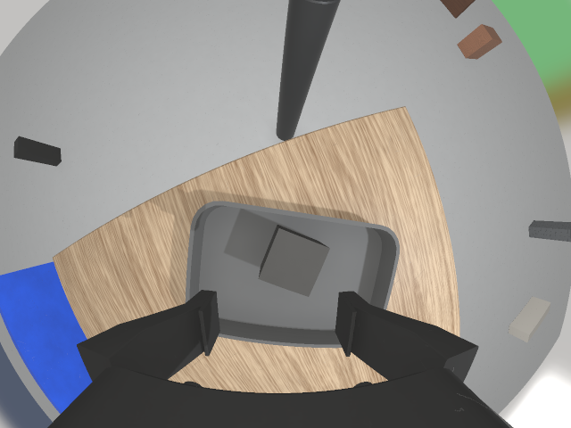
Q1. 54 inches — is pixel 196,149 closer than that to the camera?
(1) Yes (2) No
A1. (1)

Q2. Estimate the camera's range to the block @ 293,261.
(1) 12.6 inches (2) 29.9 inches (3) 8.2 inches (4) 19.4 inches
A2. (3)

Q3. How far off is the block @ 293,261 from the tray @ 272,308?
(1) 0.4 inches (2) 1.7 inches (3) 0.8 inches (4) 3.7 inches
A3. (4)

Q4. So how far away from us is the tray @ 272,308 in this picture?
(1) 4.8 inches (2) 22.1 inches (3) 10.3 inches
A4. (3)

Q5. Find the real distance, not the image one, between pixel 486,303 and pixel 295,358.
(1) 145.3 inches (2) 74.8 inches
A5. (2)

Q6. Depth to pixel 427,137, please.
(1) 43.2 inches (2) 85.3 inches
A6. (1)

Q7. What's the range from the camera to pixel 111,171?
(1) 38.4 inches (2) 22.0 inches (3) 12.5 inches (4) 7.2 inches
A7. (1)

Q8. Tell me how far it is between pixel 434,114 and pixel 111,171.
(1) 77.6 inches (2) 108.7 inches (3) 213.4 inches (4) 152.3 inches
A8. (1)

